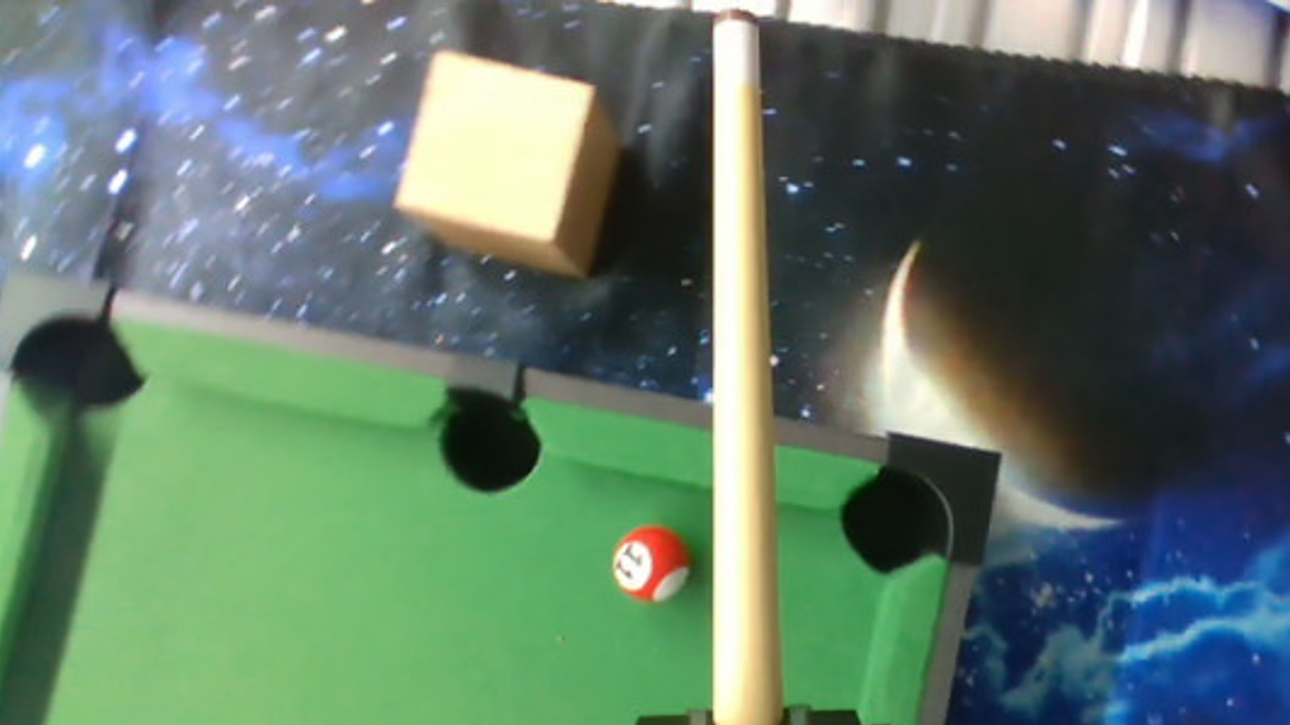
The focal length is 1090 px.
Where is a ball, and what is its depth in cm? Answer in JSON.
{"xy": [648, 556], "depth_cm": 35.1}
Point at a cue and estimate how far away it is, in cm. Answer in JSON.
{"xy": [745, 634], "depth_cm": 16.8}
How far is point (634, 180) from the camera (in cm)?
44.2
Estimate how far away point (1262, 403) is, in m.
0.424
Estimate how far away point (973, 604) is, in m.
0.423
